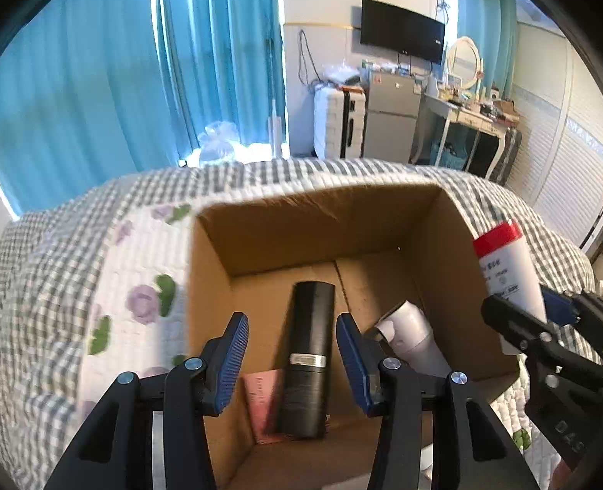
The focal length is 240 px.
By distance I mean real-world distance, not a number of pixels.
### Report the point-to-point distance between pixel [278, 151] and pixel [183, 262].
About 1.89 m.

### which is deeper pixel [278, 151] or pixel [136, 145]
Pixel [278, 151].

### Find the distance between pixel [464, 297] and pixel [314, 125].
About 1.82 m.

### i need the depth for pixel [251, 67]
About 1.45 m.

### closest to cam between pixel [464, 297] and pixel [183, 262]?
Pixel [464, 297].

### How much distance lies between pixel [472, 123] and pixel [136, 145], point to point?
About 2.33 m.

### What distance separates pixel [314, 125] from the camera?
About 1.70 m.

### Pixel [472, 123] — depth?
About 1.28 m.

